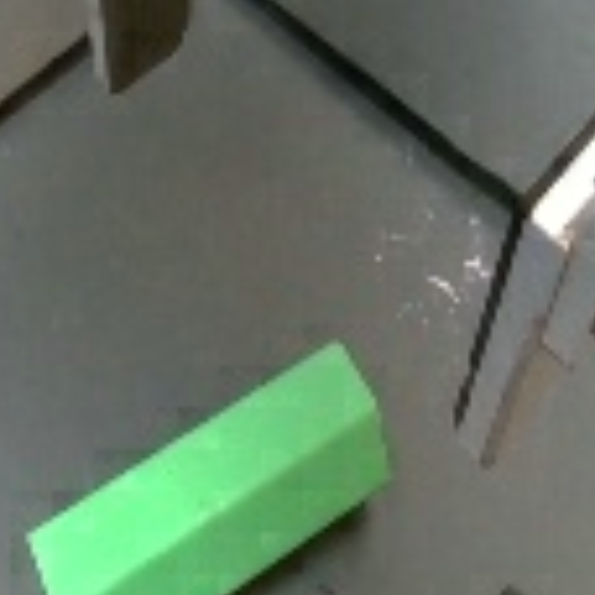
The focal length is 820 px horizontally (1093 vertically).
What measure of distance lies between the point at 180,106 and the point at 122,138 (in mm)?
27

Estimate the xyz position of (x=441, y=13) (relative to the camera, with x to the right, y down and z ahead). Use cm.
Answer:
(5.7, -8.5, 33.6)

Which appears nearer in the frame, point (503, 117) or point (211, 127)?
point (503, 117)

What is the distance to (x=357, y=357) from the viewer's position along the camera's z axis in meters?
0.29

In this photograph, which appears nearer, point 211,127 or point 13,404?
point 13,404

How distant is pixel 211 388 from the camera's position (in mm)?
281

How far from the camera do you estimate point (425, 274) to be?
31.0 centimetres

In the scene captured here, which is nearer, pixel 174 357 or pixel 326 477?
pixel 326 477

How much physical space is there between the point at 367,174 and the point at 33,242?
133 mm

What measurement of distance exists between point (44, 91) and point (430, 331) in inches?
7.19

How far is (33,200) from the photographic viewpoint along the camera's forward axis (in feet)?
1.05

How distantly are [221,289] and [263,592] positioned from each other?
91 millimetres

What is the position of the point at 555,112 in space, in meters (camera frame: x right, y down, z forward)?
(0.095, -0.051, 0.314)

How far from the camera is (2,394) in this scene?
0.28m

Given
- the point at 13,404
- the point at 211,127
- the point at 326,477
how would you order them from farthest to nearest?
1. the point at 211,127
2. the point at 13,404
3. the point at 326,477

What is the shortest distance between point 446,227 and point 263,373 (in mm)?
88

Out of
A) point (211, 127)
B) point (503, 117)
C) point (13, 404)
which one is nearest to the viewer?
point (13, 404)

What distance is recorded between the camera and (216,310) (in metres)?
0.30

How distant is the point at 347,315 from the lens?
0.30m

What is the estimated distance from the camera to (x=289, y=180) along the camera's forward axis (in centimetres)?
33.2

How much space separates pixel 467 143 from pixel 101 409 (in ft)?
0.53

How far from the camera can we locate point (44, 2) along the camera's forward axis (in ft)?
1.14

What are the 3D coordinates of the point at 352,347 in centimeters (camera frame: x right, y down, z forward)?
(1.9, 1.4, 29.2)
